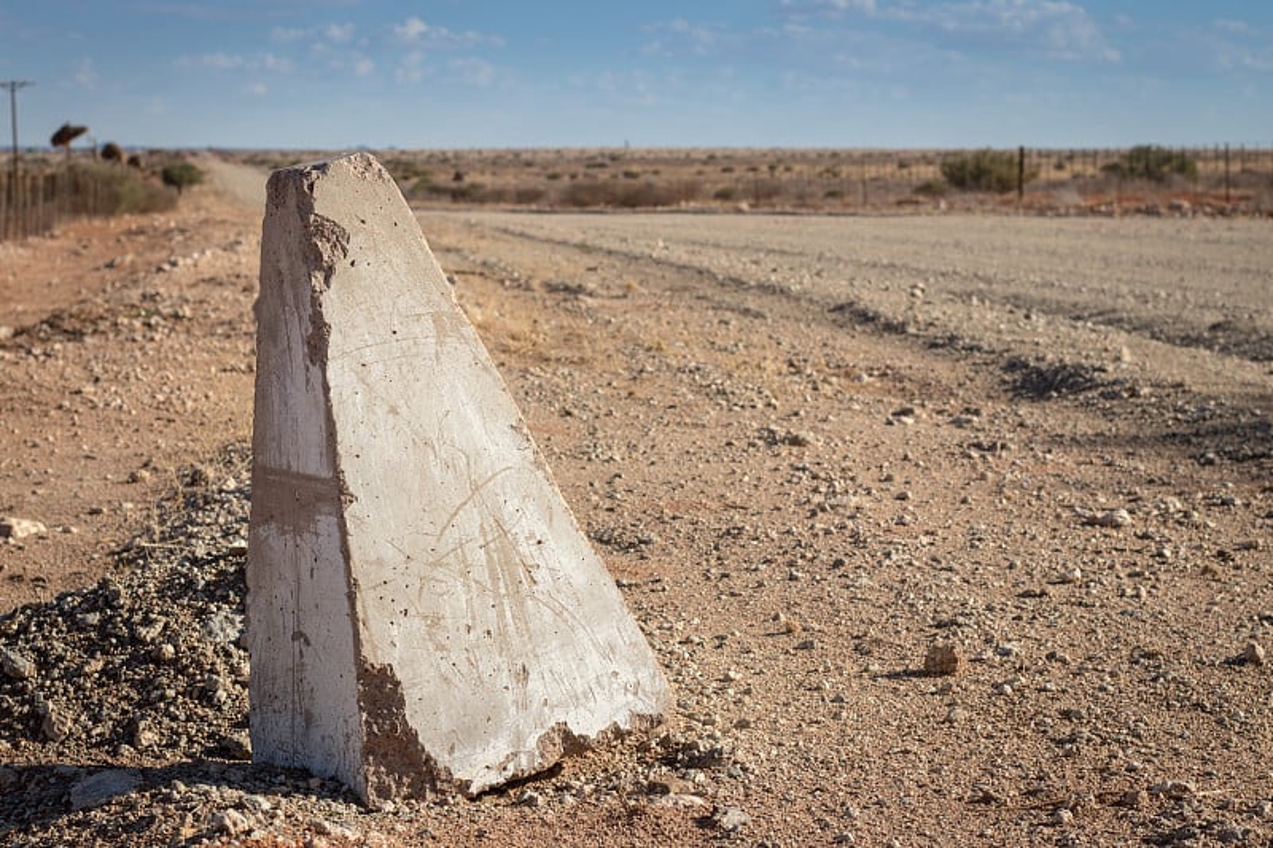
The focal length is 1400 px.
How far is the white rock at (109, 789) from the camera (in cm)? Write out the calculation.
Edge pixels: (71, 805), (141, 777)
Physical span: about 20.5 cm
Span in the image = sqrt((141 - 71)^2 + (805 - 777)^2) = 75 px
Depth = focal length * physical span / span in the image = 1400 * 20.5 / 75 = 382.7 cm
